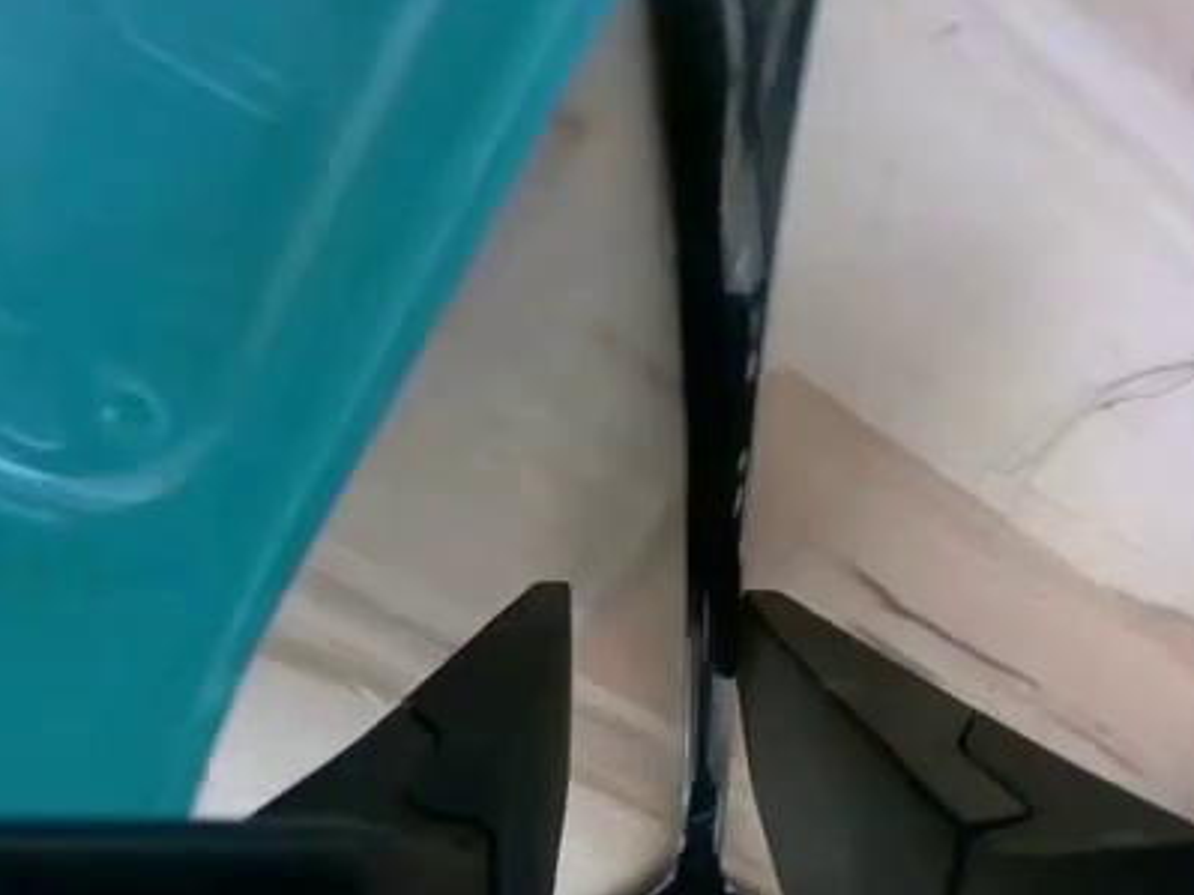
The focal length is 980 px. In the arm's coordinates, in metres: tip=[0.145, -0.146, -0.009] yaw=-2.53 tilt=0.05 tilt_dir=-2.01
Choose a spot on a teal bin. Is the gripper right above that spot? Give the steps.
Teal bin: at (61, 175)
Spot straight below the gripper: (655, 599)
Gap right in the picture ≈ -0.060 m
Gap up in the picture ≈ 0.049 m
Picture right, in the arm's axes = (cos(yaw), sin(yaw)) = (cos(-2.53), sin(-2.53)) = (-0.819, -0.574)
Picture up, in the arm's axes = (-sin(yaw), cos(yaw)) = (0.574, -0.819)
Move = gap right × picture right + gap up × picture up = -0.060 × (-0.819, -0.574) + 0.049 × (0.574, -0.819) = (0.077, -0.006) m
Target = tip + move = (0.145, -0.146) + (0.077, -0.006) = (0.222, -0.152) m
Distance to move = √(0.077² + (-0.006)²) = 0.077 m
Lined up (within 0.02 m)? 0.077 ≥ 0.02, so no
